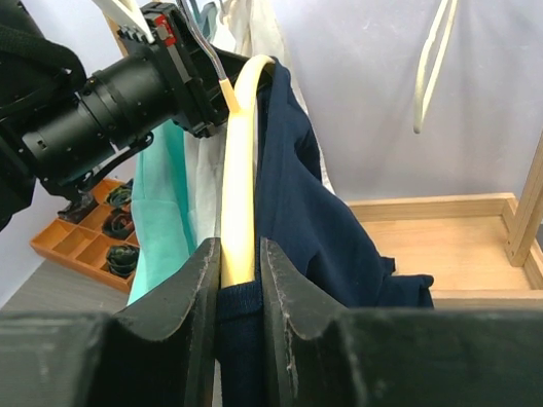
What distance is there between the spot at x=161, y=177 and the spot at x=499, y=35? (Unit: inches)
21.7
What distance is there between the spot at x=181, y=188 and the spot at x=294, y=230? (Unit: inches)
9.4
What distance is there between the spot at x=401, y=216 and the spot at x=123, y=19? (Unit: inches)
27.1
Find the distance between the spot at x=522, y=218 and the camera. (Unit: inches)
25.6
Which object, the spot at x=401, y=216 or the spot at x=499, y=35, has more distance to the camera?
spot at x=401, y=216
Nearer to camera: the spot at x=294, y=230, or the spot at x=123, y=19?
spot at x=294, y=230
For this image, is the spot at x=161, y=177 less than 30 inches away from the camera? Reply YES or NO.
YES
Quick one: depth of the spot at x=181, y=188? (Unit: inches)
16.0
